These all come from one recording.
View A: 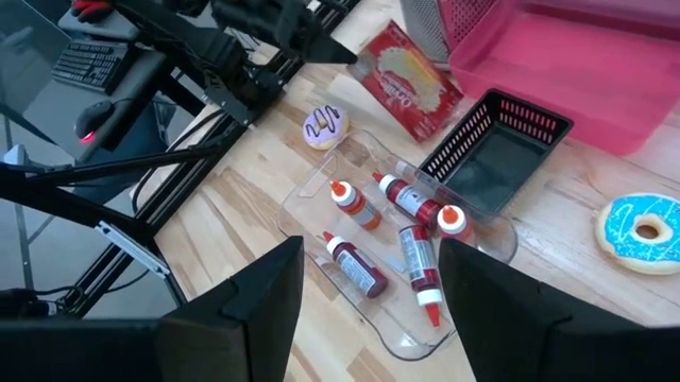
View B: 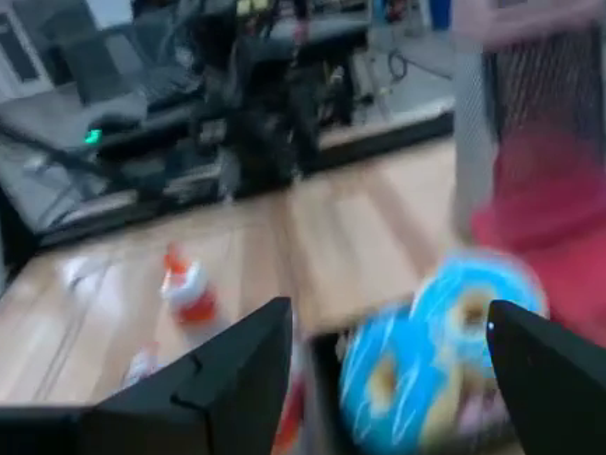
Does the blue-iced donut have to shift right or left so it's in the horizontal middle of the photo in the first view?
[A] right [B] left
B

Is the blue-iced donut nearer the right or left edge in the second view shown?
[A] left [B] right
B

